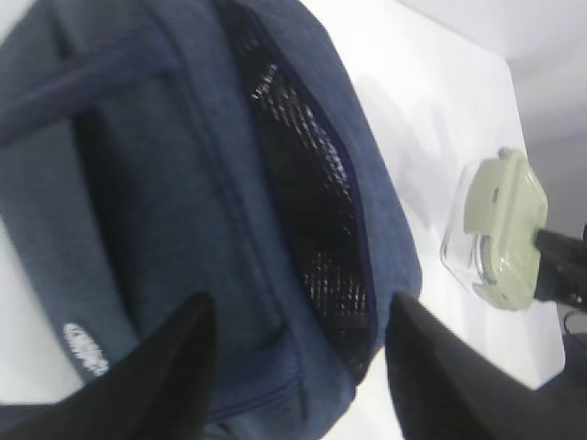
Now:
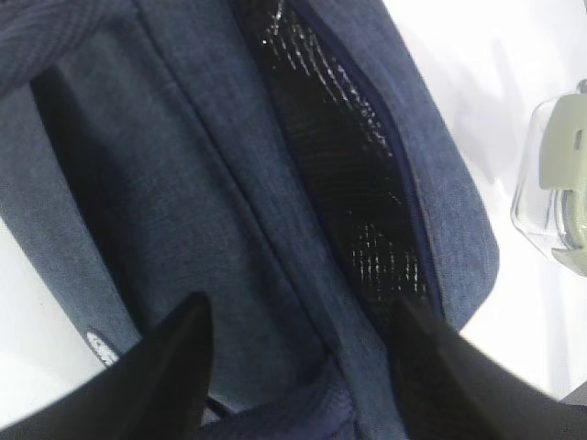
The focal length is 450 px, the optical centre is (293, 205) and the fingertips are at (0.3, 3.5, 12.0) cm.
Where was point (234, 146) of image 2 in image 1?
[234, 166]
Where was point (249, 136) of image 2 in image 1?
[243, 161]
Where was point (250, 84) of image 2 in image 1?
[246, 125]
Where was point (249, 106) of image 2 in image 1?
[244, 140]
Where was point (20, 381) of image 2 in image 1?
out of view
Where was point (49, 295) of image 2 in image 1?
[31, 292]
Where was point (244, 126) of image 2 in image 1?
[240, 153]
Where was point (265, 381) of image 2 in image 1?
[236, 349]
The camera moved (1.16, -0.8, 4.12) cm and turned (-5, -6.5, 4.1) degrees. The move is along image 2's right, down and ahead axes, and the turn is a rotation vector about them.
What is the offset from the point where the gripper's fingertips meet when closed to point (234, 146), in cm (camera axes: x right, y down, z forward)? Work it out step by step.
Match in image 1: (234, 166)
Lens distortion: small
Corrected for the turn = (234, 166) rotated by (5, 6.5, -4.1) degrees = (281, 129)
Parallax in x = 281 - 234 = 47 px
Pixels from centre = 281 - 293 = -12 px
Depth = (focal length · move right - pixels from centre · move ahead) / parallax = (450 · 1.16 - (-12) · 4.12) / 47 = (522 - (-49.44)) / 47 = 571.44 / 47 = 12.2 cm
Right of the camera = (x - centre x) · depth / focal length = (234 - 293) · 12.2 / 450 = -1.6 cm
Down from the camera = (y - centre y) · depth / focal length = (146 - 205) · 12.2 / 450 = -1.6 cm
Offset = (right, down, depth) - fingertips = (-1.6, -1.6, 12.2) - (0.3, 3.5, 12.0) = (-1.9, -5.1, 0.2) cm
Between the fingers? no
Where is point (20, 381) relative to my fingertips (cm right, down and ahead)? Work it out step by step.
Match in image 1: out of view, so can't triangulate
Depth by eye ≈ 23.3 cm
Right of the camera = (x - centre x) · depth / focal length = (20 - 293) · 23.3 / 450 = -14.1 cm
Down from the camera = (y - centre y) · depth / focal length = (381 - 205) · 23.3 / 450 = 9.1 cm
Offset = (right, down, depth) - fingertips = (-14.1, 9.1, 23.3) - (0.3, 3.5, 12.0) = (-14.4, 5.6, 11.3) cm
Between the fingers? no
